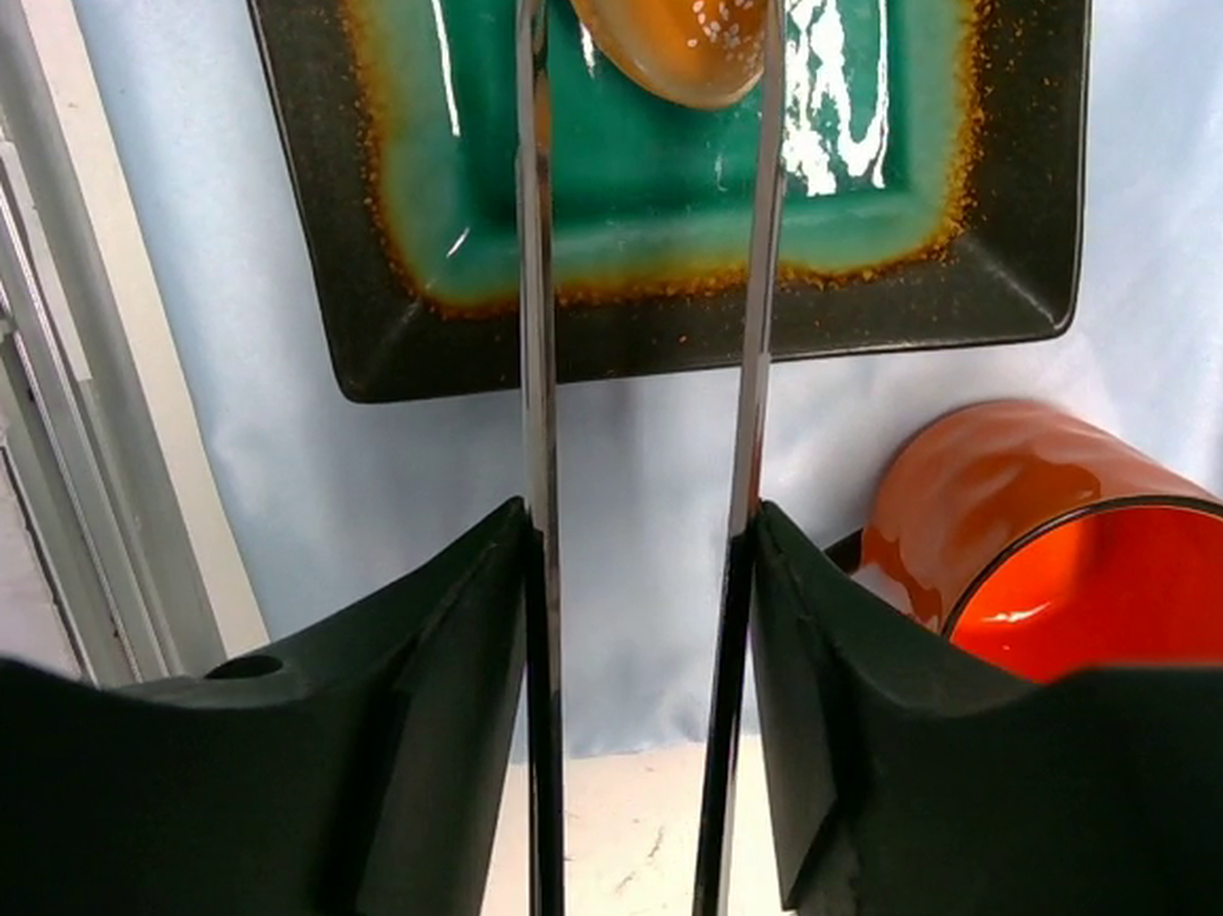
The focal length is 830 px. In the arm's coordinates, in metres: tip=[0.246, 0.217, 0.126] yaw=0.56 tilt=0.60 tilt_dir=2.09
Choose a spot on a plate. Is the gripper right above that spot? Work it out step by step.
Plate: pixel (938, 20)
Where the gripper would land: (647, 379)
Error right in the image ≈ 0.075 m
Error up in the image ≈ 0.099 m
Image right, in the arm's axes = (cos(yaw), sin(yaw)) = (cos(0.56), sin(0.56)) = (0.847, 0.531)
Image up, in the arm's axes = (-sin(yaw), cos(yaw)) = (-0.531, 0.847)
Move = error right × image right + error up × image up = 0.075 × (0.847, 0.531) + 0.099 × (-0.531, 0.847) = (0.011, 0.124) m
New position = tip + move = (0.246, 0.217) + (0.011, 0.124) = (0.257, 0.341) m
Length of the move = √(0.011² + 0.124²) = 0.124 m
Lined up (within 0.02 m)? 0.124 ≥ 0.02, so no
